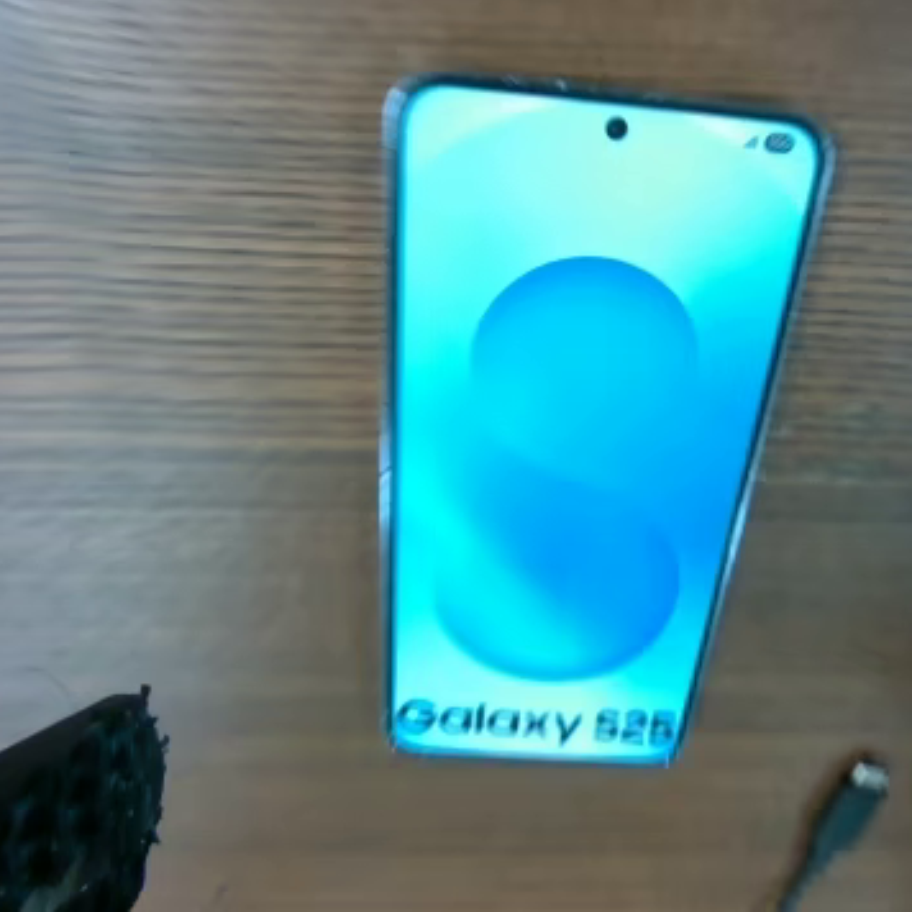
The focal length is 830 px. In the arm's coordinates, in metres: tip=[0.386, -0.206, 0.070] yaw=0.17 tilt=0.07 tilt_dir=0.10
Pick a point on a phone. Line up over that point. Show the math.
Phone: pixel (575, 429)
Going straight down, the gripper lands at: (532, 462)
Offset right in the picture: about 0.008 m
Offset up in the picture: about 0.007 m
Picture right, in the arm's axes = (cos(yaw), sin(yaw)) = (cos(0.17), sin(0.17)) = (0.986, 0.169)
Picture up, in the arm's axes = (-sin(yaw), cos(yaw)) = (-0.169, 0.986)
Move = offset right * picture right + offset up * picture up = 0.008 * (0.986, 0.169) + 0.007 * (-0.169, 0.986) = (0.007, 0.008) m
Goal = tip + move = (0.386, -0.206) + (0.007, 0.008) = (0.393, -0.198) m
Distance to move = sqrt(0.007^2 + 0.008^2) = 0.011 m
Lined up before the move (within 0.02 m)? 0.011 < 0.02, so yes
